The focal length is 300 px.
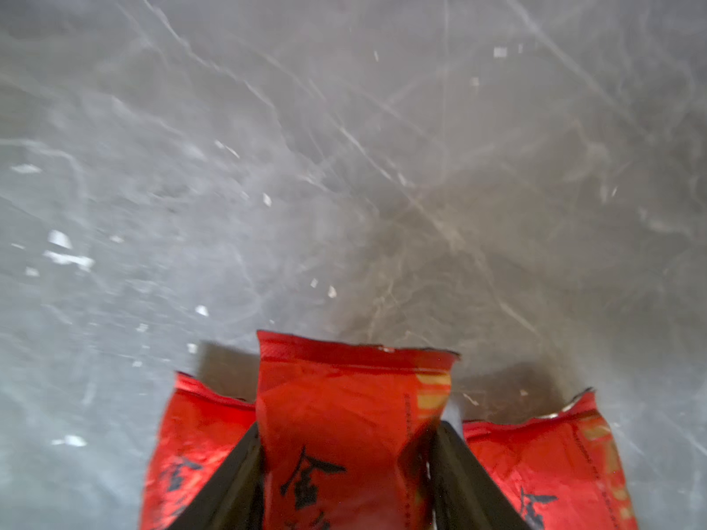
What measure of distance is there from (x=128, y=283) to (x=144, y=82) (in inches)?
3.76

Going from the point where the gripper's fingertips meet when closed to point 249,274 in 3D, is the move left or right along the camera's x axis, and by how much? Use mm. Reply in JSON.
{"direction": "left", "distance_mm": 50}

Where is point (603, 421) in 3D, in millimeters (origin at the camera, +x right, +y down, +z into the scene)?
(101, 59, 123)

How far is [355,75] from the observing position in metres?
0.147

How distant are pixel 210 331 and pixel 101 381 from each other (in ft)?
0.203

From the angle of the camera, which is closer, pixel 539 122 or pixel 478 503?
pixel 478 503

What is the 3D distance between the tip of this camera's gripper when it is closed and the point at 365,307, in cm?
6.0

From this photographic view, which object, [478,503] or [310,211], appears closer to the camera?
[478,503]

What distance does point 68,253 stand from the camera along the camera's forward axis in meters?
0.148

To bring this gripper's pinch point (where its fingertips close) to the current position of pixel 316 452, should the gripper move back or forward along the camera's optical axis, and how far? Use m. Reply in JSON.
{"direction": "back", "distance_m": 0.017}

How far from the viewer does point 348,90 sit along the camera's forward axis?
147 millimetres

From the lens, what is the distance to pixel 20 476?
147 millimetres

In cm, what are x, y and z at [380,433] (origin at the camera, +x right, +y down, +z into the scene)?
(0.7, 4.3, 8.1)

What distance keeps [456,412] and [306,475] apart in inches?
3.58

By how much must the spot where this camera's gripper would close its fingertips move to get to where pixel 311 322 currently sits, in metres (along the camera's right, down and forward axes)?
(-0.019, -0.025, 0.050)

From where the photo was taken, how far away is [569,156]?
0.472 ft

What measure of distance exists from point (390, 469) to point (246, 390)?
9.1 centimetres

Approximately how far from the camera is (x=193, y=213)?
0.147m

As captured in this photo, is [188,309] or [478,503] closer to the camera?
[478,503]

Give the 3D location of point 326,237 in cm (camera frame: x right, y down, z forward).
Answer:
(-1.3, -1.2, 14.6)

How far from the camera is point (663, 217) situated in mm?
142

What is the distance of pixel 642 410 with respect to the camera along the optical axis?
0.463ft

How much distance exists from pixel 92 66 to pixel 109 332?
127mm

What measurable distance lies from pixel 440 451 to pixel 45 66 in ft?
0.794

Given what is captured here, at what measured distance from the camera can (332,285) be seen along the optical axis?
5.71 inches
